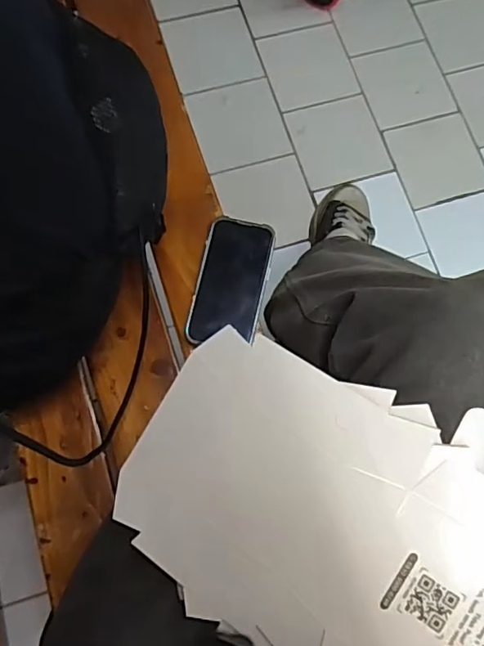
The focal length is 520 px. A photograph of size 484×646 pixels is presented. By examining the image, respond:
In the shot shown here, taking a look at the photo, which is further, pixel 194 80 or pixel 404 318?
pixel 194 80

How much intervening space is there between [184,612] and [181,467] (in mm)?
99

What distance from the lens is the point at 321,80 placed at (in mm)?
1165

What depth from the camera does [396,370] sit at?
0.374 meters

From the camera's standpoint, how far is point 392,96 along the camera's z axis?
1124 millimetres

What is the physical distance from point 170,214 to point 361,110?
27.70 inches

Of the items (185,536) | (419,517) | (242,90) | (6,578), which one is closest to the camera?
(419,517)

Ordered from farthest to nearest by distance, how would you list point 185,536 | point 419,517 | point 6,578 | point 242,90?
point 242,90 → point 6,578 → point 185,536 → point 419,517

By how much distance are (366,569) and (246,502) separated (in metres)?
0.092

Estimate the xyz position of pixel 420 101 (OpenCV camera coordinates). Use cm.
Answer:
(38.4, -47.6, 111.3)

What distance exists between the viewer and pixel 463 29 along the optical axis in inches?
47.57

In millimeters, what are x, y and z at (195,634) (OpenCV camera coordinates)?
(-32, 217, 360)

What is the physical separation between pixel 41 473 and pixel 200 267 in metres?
0.275

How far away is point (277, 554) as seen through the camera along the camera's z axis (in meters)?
0.362

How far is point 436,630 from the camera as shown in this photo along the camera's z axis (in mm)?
335

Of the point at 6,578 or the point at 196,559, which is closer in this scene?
the point at 196,559

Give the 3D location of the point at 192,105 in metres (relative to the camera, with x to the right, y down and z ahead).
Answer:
(-0.105, -0.462, 1.096)

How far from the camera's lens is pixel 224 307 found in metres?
0.571

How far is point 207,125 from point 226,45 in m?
0.197

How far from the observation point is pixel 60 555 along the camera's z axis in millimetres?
526

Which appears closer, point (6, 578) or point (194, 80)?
point (6, 578)

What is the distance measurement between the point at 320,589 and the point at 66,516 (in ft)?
0.973

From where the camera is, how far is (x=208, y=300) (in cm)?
57.5
